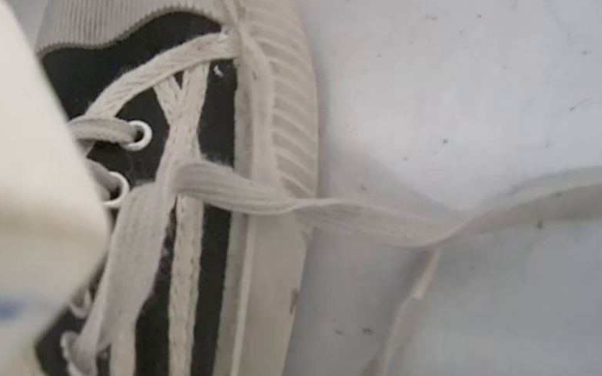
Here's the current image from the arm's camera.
**Question:** Between the spot at (314, 24) and the spot at (256, 98), which is further from where the shot was taken?
**Answer:** I think the spot at (314, 24).

**Question:** Between the spot at (184, 368) and the spot at (457, 289), which is further from where the shot was taken?
**Answer:** I think the spot at (457, 289).

**Question:** Quick check: how far is the spot at (457, 289) from the spot at (256, 98)? Roughly is fine.
**Answer:** Straight line: 6 centimetres.

**Question:** What's the straight distance from the spot at (184, 368) over to the spot at (551, 70)? Roughly is fine.
**Answer:** It's about 11 centimetres.

